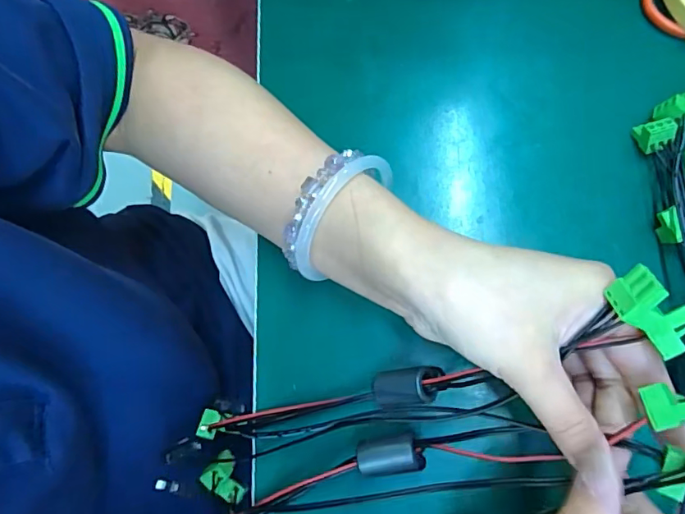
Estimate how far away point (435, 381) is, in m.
0.211
